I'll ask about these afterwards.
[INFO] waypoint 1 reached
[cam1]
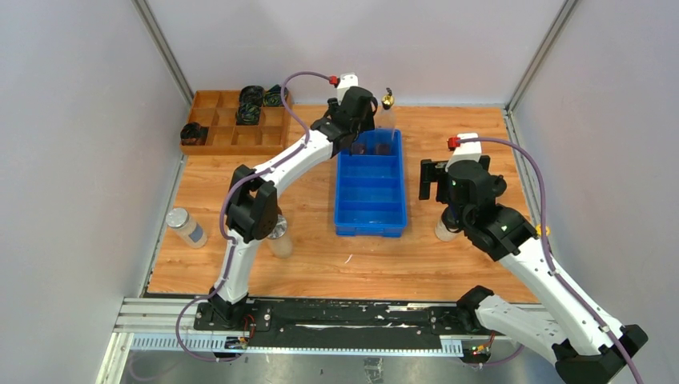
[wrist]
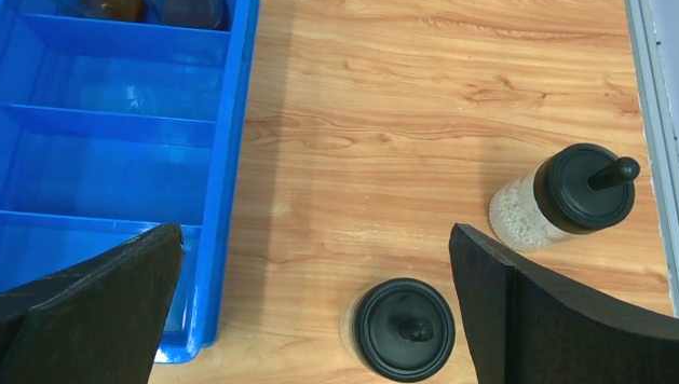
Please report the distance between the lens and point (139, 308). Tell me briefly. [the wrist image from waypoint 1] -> Roughly 0.117 metres.
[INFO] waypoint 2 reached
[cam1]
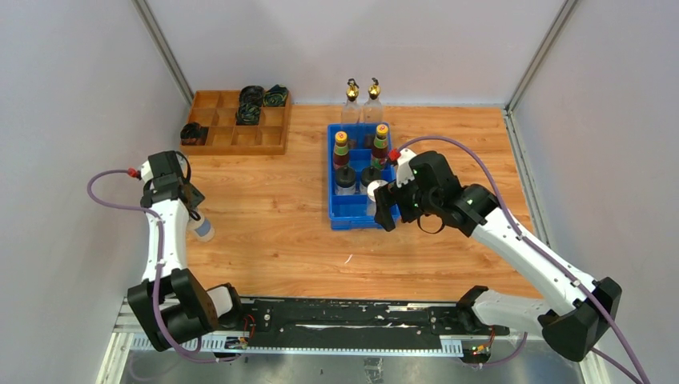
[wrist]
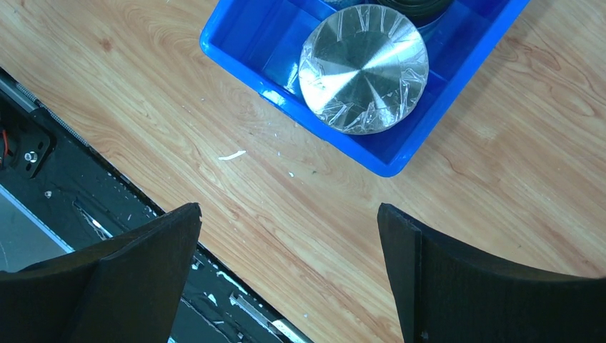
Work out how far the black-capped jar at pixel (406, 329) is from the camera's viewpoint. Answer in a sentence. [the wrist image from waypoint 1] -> It's 0.280 metres away.
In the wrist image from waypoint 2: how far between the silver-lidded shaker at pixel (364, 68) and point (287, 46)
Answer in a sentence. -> That's roughly 0.187 metres.
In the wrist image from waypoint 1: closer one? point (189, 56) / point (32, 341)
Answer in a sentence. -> Point (32, 341) sits closer.
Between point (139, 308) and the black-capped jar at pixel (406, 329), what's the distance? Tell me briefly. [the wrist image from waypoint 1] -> Roughly 0.194 metres in a straight line.
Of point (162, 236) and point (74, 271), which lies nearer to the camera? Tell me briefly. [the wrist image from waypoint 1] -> Looks like point (74, 271).
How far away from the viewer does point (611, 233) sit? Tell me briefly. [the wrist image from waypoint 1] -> 0.429 metres.
